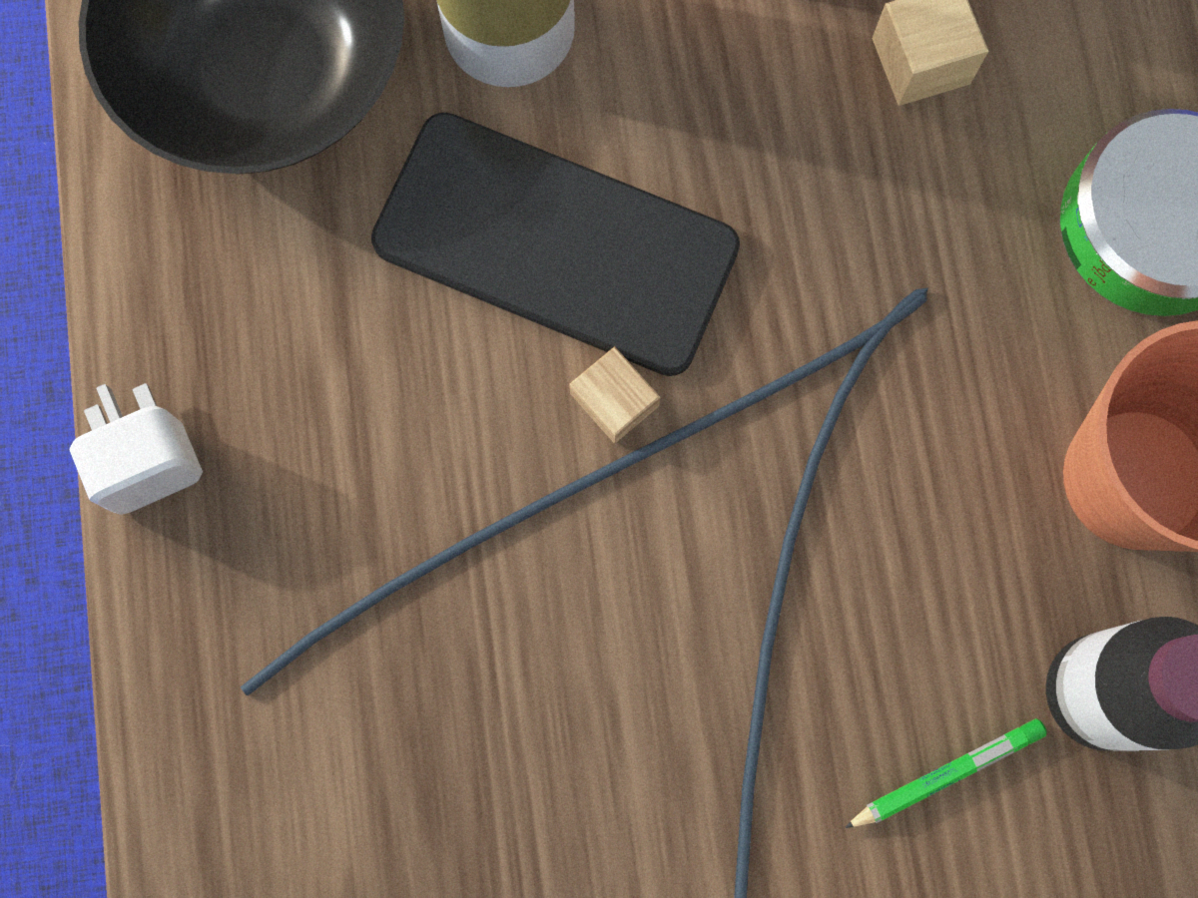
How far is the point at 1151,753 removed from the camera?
2.071 ft

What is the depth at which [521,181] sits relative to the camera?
26.51 inches

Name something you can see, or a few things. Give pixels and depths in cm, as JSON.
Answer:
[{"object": "cube", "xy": [928, 47], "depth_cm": 65.8}]

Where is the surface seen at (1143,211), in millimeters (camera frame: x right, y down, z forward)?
(230, -100, 642)

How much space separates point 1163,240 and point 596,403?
9.75 inches

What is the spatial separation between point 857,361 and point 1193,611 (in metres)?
0.18

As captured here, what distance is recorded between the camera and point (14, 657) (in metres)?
1.45

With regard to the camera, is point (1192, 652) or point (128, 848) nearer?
point (1192, 652)

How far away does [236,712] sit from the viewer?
634 millimetres

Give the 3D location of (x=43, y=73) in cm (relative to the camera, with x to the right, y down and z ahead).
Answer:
(-57.1, -38.6, 156.6)

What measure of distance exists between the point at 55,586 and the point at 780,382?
39.85 inches

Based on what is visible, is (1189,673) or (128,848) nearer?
(1189,673)

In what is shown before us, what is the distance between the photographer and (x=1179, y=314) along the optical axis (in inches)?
26.18

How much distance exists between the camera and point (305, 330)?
2.191 ft

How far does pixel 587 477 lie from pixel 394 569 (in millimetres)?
91

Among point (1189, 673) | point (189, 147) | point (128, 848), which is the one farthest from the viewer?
point (189, 147)

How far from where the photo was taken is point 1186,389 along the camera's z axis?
628 millimetres

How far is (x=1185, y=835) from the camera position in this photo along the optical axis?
0.62 m
